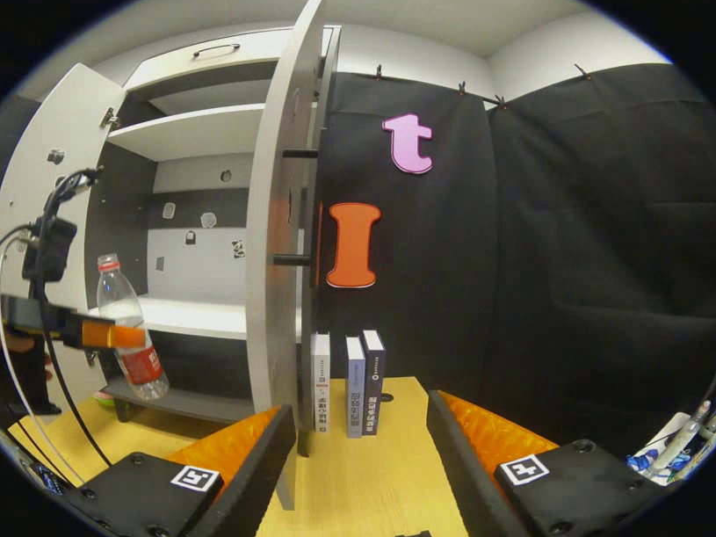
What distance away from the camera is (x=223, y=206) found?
0.720 m

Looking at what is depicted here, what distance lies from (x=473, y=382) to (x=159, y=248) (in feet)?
4.209

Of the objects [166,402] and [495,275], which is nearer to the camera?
[166,402]

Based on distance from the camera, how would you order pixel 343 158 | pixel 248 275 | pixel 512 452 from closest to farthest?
1. pixel 512 452
2. pixel 248 275
3. pixel 343 158

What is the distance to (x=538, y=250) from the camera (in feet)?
2.731

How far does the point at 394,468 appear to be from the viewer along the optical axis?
465 millimetres

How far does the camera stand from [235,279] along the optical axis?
0.747 meters

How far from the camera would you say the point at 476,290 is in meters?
0.988

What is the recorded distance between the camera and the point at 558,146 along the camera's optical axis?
2.367 feet

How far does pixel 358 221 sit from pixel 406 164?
303 mm

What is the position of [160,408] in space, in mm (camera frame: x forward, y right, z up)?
(433, -439, -343)

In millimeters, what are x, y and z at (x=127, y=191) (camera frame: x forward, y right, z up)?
(535, -609, 248)

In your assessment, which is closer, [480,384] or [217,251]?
[217,251]

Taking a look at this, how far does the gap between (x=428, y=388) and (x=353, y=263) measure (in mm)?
635

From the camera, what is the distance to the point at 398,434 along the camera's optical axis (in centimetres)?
60.2

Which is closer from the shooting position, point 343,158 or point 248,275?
point 248,275

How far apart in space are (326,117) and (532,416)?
1.202 metres

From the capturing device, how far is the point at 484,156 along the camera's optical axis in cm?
96.7

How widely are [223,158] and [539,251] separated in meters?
1.072

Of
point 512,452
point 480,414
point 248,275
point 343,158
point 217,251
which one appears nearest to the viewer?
point 512,452

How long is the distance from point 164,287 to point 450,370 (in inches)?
42.31

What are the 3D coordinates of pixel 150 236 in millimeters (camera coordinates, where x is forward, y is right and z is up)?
(680, -626, 120)

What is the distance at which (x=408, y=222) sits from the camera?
0.953 metres
